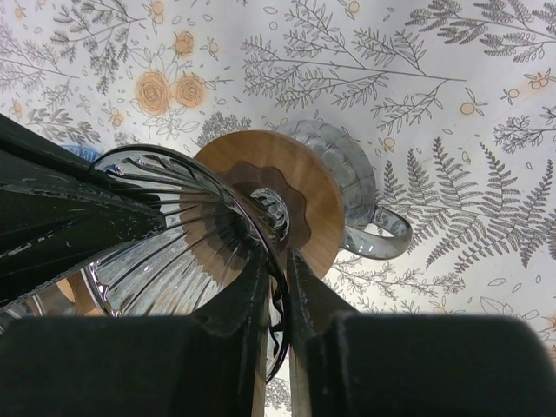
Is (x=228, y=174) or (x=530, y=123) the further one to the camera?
(x=530, y=123)

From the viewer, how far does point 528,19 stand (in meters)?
0.210

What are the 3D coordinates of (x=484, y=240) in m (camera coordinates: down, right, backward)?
(0.021, 0.152, -0.252)

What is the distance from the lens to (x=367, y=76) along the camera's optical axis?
0.820 feet

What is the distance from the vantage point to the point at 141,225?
151mm

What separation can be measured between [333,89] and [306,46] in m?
0.038

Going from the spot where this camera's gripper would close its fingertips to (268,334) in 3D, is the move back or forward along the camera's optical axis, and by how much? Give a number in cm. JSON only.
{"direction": "back", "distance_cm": 2.1}

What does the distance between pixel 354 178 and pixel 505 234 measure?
117mm

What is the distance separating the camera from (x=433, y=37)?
9.04 inches

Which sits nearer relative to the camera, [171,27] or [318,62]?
[318,62]

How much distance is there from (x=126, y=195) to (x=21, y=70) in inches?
13.24

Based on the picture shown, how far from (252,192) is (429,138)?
5.68 inches

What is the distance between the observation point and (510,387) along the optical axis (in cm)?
2.9

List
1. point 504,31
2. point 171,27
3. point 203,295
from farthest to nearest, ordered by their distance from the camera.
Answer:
point 171,27, point 504,31, point 203,295

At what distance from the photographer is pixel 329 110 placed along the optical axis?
0.266m

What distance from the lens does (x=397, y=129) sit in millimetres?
253

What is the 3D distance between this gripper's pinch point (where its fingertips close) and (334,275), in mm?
165

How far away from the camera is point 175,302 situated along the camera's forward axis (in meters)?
0.179

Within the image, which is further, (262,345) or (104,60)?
(104,60)

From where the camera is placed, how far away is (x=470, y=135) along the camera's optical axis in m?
0.237

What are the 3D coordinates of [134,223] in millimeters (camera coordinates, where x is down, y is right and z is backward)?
(5, -64, -148)

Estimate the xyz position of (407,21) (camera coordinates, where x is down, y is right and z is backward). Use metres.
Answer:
(-0.132, 0.087, -0.232)

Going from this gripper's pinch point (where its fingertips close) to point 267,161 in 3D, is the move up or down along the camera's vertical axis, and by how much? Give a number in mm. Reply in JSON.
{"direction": "up", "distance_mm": 46}

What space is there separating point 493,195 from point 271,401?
11.84 inches

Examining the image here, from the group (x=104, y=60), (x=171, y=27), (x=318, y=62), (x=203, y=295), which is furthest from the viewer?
(x=104, y=60)

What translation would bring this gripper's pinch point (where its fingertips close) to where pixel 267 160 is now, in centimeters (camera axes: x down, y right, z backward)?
(-4.7, -0.6, -3.1)

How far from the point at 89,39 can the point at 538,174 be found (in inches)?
15.75
